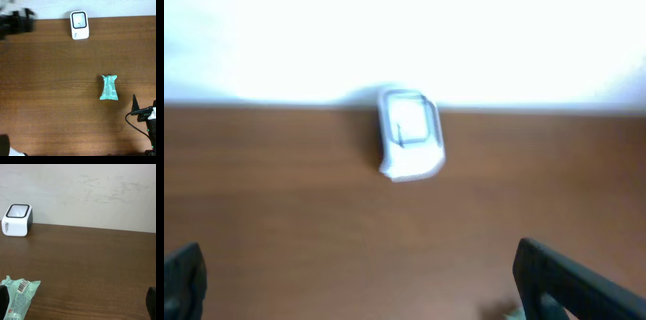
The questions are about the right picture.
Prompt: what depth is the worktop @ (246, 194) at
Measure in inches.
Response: 18.6in.

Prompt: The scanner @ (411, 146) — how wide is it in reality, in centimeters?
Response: 10.1cm.

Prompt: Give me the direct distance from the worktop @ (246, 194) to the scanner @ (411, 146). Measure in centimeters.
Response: 26.4cm.

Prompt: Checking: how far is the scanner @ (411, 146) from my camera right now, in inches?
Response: 19.7in.

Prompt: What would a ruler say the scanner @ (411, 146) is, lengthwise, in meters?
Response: 0.152m.

